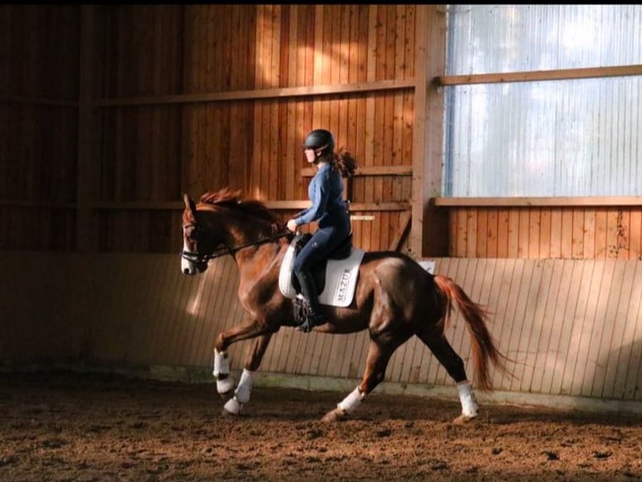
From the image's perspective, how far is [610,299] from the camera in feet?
36.1

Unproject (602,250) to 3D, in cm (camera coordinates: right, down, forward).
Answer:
(252, 8, 1161)

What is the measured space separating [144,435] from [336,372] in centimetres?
363

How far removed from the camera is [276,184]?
13.8m

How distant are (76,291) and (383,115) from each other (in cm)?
425

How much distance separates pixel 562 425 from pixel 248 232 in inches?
113

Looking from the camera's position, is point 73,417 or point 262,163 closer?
point 73,417

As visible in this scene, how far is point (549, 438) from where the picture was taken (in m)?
9.21

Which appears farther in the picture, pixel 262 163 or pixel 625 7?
pixel 262 163

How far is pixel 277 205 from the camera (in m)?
13.6

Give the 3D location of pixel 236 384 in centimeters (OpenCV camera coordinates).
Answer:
(-84, 145, 1304)

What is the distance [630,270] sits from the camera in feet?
36.0

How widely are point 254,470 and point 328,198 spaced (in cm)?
262

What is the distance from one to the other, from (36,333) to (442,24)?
223 inches

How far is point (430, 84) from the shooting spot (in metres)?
12.6

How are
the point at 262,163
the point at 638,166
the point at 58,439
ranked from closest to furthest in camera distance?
the point at 58,439 < the point at 638,166 < the point at 262,163

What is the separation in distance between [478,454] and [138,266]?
22.2ft

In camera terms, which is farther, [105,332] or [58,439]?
[105,332]

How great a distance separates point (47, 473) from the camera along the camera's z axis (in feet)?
24.6

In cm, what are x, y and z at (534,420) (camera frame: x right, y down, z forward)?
(168, 141, 1024)

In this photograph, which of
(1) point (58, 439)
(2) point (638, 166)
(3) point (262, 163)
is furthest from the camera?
(3) point (262, 163)

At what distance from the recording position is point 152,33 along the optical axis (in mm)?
14849

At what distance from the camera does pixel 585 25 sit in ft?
38.8
